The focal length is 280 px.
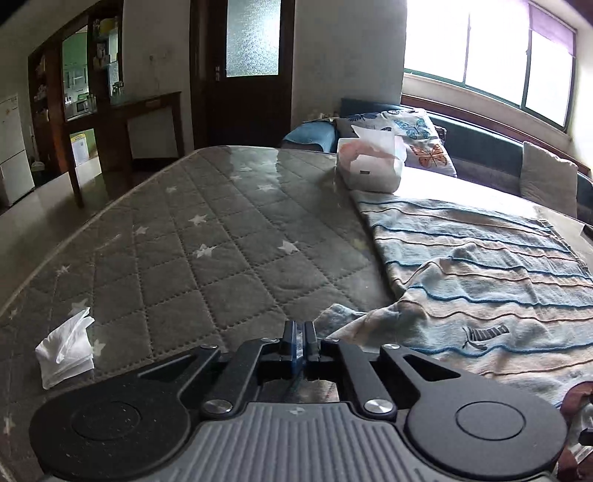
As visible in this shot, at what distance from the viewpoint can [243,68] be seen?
1.923 m

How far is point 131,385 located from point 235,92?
2436 millimetres

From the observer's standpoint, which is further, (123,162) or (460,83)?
(123,162)

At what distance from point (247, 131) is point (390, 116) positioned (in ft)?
3.994

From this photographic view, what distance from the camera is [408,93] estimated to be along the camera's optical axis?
6.416 ft

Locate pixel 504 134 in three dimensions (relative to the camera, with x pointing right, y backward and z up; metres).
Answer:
(1.742, -1.665, 1.067)

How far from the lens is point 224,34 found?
1700 mm

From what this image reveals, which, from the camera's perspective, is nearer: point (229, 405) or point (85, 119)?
point (229, 405)

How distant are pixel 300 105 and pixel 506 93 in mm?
2092

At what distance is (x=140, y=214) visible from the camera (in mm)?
335

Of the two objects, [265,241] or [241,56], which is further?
[241,56]

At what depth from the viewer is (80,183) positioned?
233.7 cm

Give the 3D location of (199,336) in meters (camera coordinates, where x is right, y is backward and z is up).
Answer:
(-0.074, -0.192, -0.057)

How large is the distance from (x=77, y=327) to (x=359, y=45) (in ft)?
6.749

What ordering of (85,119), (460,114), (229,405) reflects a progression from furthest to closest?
(460,114)
(85,119)
(229,405)

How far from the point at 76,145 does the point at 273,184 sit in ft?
13.778

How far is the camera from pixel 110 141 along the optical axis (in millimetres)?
2105

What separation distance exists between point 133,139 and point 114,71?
2.966 ft

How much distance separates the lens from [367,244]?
0.974 feet

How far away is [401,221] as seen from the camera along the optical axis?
0.333 meters

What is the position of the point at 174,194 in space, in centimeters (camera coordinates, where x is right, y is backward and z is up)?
(-19.2, -38.6, 10.1)

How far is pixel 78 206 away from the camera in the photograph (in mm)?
1861

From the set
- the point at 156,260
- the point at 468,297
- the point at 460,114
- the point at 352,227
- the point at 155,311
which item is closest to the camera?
the point at 155,311
